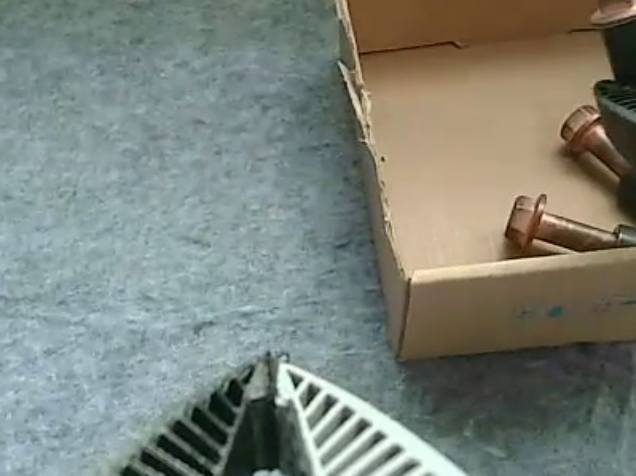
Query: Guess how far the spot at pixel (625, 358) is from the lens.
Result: 23.0 cm
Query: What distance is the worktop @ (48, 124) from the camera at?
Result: 30.7 cm
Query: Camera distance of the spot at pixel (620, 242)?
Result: 24.0 cm
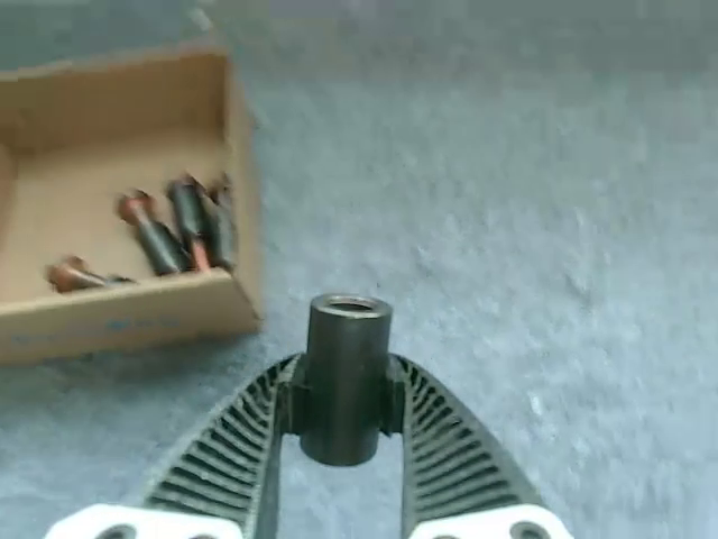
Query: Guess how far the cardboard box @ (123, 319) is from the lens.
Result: 22.8 cm
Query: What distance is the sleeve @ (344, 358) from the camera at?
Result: 10.3 cm
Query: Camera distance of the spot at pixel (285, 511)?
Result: 21.1 cm
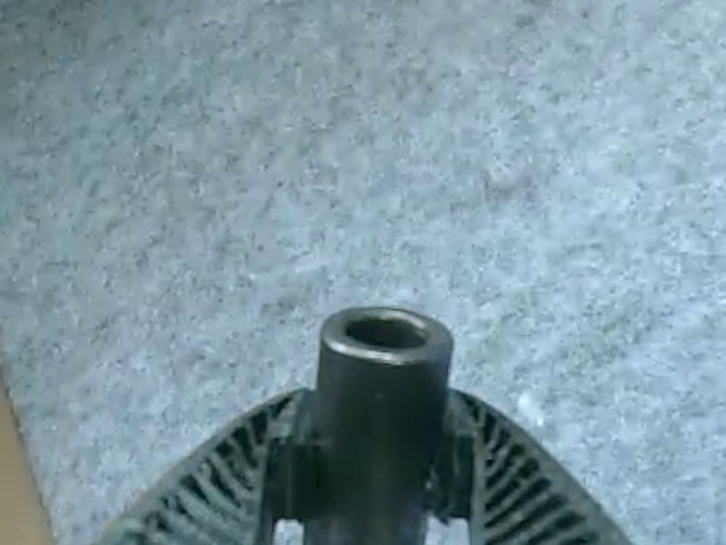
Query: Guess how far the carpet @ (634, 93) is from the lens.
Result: 21.5 cm
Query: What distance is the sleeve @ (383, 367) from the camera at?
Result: 10.2 cm
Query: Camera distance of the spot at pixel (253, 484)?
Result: 9.9 cm
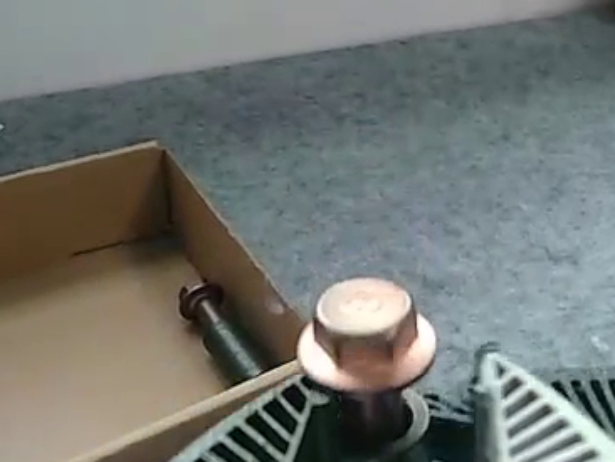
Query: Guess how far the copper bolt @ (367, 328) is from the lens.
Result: 10.9 cm
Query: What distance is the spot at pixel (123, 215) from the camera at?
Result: 36.6 cm
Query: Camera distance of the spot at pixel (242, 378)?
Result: 29.8 cm
